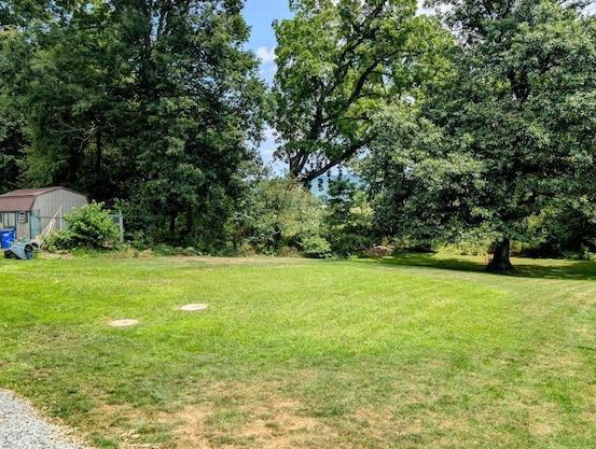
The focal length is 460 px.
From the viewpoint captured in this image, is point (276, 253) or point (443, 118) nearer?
point (443, 118)

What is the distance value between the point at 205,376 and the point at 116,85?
63.4 feet

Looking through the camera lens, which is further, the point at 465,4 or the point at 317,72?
the point at 317,72

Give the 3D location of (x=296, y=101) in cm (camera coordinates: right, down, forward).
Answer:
(-6, -694, 2579)

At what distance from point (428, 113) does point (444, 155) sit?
8.23 feet

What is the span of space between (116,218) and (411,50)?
17003mm

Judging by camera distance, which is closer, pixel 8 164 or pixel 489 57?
pixel 489 57

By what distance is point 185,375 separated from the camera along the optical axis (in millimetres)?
5279

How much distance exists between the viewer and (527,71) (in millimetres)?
16518

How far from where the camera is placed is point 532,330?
7.57 metres

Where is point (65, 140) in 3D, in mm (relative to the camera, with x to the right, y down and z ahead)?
(-11428, -4129, 22481)

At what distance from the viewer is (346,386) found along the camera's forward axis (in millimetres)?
5057

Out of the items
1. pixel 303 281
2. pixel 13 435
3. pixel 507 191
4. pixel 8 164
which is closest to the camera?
pixel 13 435

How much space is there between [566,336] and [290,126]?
70.9 ft

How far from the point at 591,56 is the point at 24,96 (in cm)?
2262

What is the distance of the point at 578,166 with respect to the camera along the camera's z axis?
16.2 m

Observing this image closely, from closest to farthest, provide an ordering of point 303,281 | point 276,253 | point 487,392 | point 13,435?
1. point 13,435
2. point 487,392
3. point 303,281
4. point 276,253

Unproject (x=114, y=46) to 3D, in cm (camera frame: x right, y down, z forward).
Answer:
(-800, -776, 1998)

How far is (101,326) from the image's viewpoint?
733cm

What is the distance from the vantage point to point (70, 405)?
4.38 m

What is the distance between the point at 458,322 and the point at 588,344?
6.33 feet

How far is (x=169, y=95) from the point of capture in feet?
65.4

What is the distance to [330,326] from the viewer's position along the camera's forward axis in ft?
24.8
